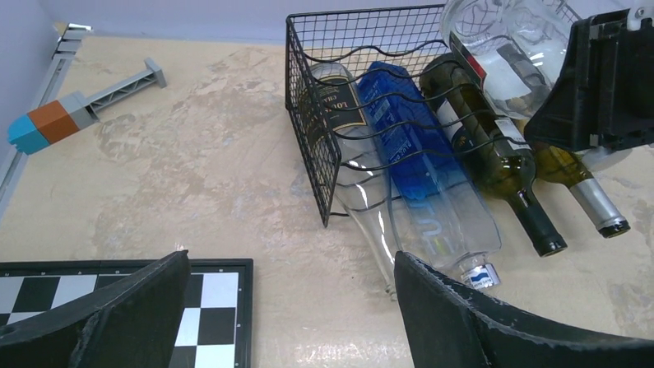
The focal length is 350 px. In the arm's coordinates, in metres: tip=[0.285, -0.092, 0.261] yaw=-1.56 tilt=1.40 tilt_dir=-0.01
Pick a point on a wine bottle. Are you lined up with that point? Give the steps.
Wine bottle: pixel (563, 170)
Spot straight below the gripper: (282, 352)
Gap right in the image ≈ 0.338 m
Gap up in the image ≈ 0.200 m
Image right, in the arm's axes = (cos(yaw), sin(yaw)) = (cos(-1.56), sin(-1.56)) = (0.011, -1.000)
Image up, in the arm's axes = (-sin(yaw), cos(yaw)) = (1.000, 0.011)
Move = gap right · image right + gap up · image up = 0.338 · (0.011, -1.000) + 0.200 · (1.000, 0.011) = (0.204, -0.336) m
New position = tip + move = (0.285, -0.092) + (0.204, -0.336) = (0.489, -0.428) m
Length of the move = √(0.204² + (-0.336)²) = 0.393 m
Lined up (within 0.02 m)? 0.393 ≥ 0.02, so no
